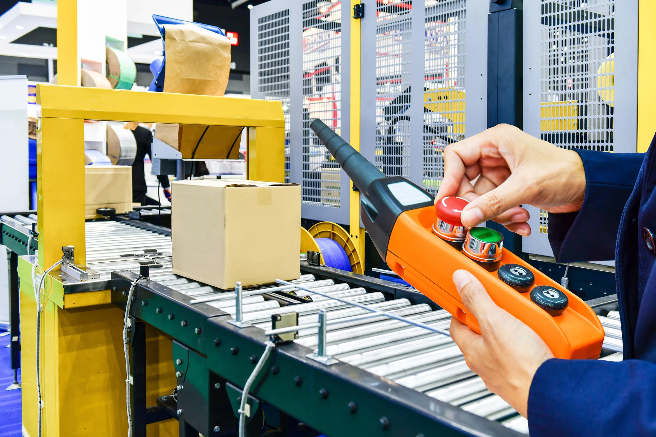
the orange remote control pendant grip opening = 0.094 m
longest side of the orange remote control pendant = 0.395 m
